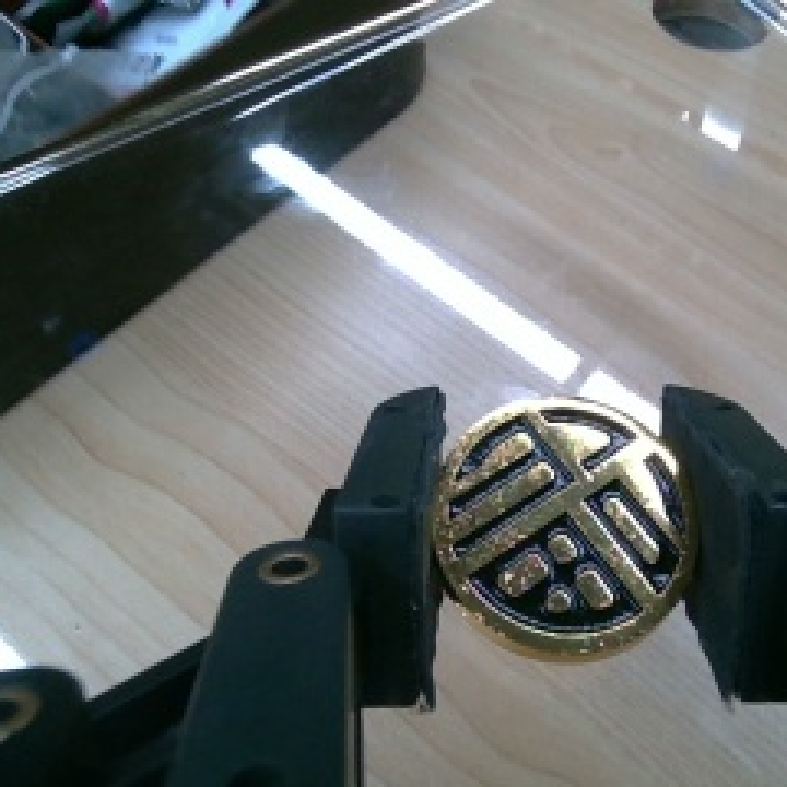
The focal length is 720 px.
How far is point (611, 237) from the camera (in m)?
0.24
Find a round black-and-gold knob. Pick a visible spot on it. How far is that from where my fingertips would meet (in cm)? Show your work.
Where the fingertips would meet: at (547, 435), depth ~ 11.2 cm
Round black-and-gold knob: at (562, 532), depth ~ 8.6 cm
Forward = object depth - fingertip depth = 8.6 - 11.2 = -2.6 cm
Right of the fingertips ~ 0.0 cm
Down from the fingertips ~ 1.0 cm
Straight-line distance = sqrt(forward**2 + right**2 + down**2) = sqrt((-2.6)**2 + 0.0**2 + 1.0**2) = 2.8 cm
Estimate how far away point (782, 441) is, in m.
0.21
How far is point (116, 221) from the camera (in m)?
0.19
